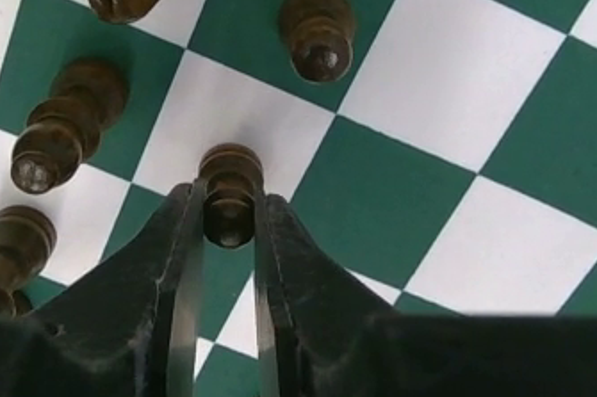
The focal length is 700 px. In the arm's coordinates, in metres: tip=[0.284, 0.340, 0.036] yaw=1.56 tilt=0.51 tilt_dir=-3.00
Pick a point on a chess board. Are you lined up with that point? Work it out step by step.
Chess board: at (564, 125)
Where the gripper would land: (226, 207)
Gap right in the picture ≈ 0.074 m
Gap up in the picture ≈ 0.014 m
Picture right, in the arm's axes = (cos(yaw), sin(yaw)) = (cos(1.56), sin(1.56)) = (0.011, 1.000)
Picture up, in the arm's axes = (-sin(yaw), cos(yaw)) = (-1.000, 0.011)
Move = gap right × picture right + gap up × picture up = 0.074 × (0.011, 1.000) + 0.014 × (-1.000, 0.011) = (-0.013, 0.074) m
New position = tip + move = (0.284, 0.340) + (-0.013, 0.074) = (0.271, 0.414) m
Length of the move = √((-0.013)² + 0.074²) = 0.075 m
Lined up (within 0.02 m)? 0.075 ≥ 0.02, so no
